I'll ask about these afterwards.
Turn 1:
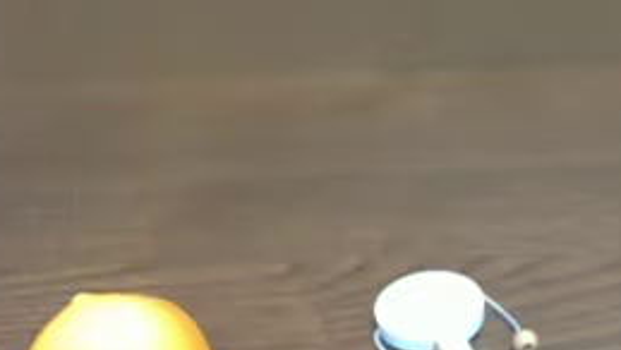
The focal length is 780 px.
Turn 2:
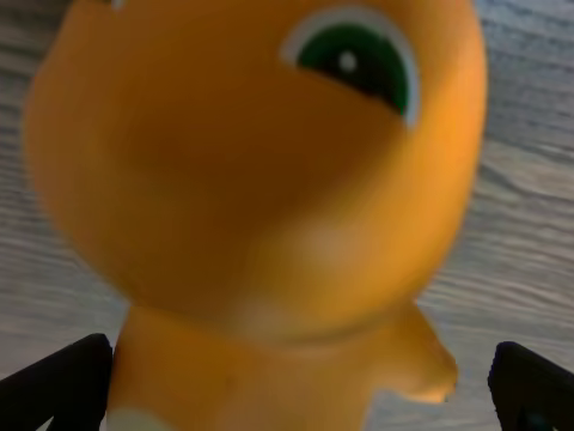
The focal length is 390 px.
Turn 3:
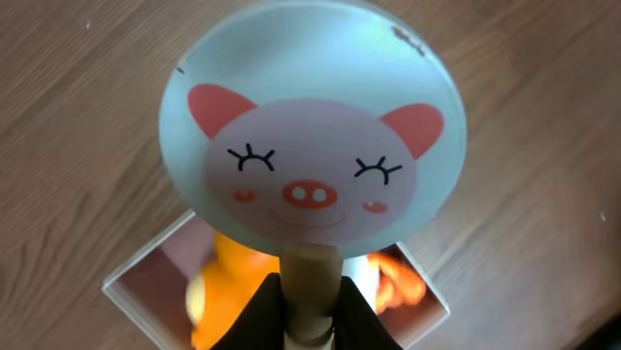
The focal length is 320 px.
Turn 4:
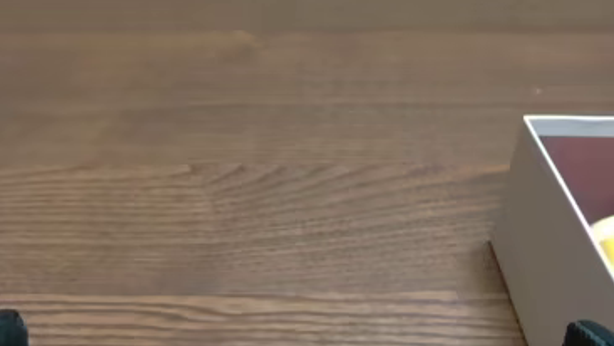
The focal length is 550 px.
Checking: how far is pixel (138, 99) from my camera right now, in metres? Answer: 0.483 m.
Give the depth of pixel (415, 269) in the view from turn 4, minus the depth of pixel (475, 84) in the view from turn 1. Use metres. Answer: -0.244 m.
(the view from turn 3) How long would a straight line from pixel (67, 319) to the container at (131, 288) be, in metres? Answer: 0.147 m.
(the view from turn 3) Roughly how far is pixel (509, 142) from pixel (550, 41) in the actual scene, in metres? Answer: 0.107 m.
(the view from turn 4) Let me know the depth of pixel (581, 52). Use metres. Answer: 0.557 m.
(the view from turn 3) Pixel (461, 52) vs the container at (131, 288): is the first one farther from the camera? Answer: Yes.
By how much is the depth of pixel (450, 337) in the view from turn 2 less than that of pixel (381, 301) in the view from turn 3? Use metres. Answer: 0.110 m.
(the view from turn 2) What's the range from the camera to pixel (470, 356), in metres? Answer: 0.173 m.
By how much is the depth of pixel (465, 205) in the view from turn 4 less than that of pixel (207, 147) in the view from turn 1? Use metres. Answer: 0.163 m.
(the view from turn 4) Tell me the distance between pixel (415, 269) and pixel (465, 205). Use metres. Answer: 0.071 m.
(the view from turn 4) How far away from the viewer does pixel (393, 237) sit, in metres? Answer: 0.347 m.
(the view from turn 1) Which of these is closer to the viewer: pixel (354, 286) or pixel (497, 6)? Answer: Pixel (354, 286).
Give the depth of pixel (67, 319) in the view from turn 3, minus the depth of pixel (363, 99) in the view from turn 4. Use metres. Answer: -0.157 m.
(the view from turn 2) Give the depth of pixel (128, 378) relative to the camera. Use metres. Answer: 0.091 m.
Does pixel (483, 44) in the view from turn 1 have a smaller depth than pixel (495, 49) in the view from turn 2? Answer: No.
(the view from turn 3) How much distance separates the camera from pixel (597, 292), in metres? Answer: 0.363 m.
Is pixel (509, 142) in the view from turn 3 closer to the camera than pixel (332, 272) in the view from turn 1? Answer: Yes.
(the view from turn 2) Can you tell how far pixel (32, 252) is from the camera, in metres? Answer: 0.133 m.
